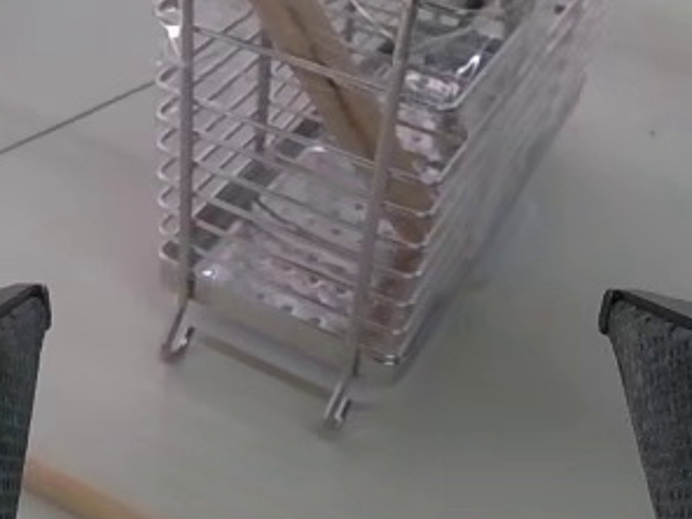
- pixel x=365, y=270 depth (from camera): 9.6 inches
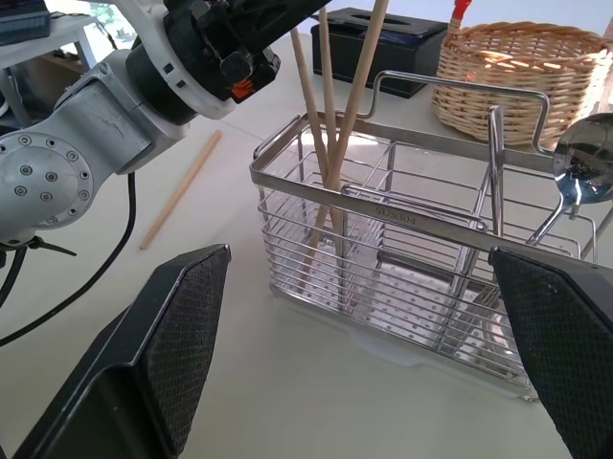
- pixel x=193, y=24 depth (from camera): 6.8 inches
